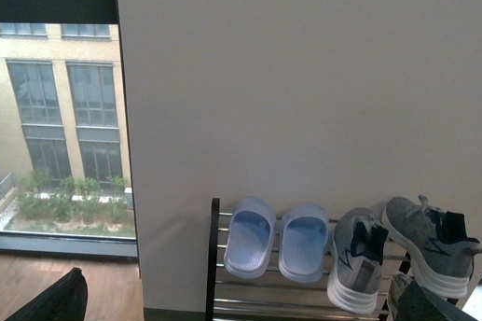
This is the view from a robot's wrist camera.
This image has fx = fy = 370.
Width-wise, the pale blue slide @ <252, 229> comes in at 8.8 cm.
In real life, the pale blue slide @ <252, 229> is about 15.6 cm long.
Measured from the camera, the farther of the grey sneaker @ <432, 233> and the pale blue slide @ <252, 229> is the pale blue slide.
